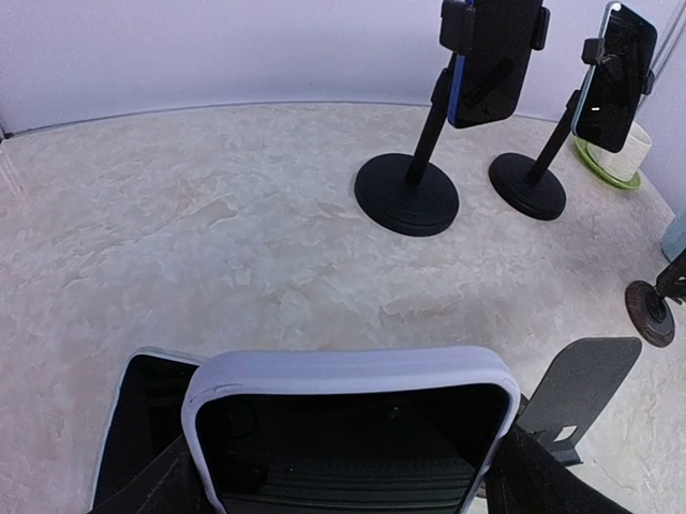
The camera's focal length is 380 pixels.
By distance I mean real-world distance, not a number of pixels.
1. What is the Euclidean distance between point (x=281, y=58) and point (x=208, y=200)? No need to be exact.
236mm
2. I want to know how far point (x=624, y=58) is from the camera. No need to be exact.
252mm
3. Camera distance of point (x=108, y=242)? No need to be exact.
303mm
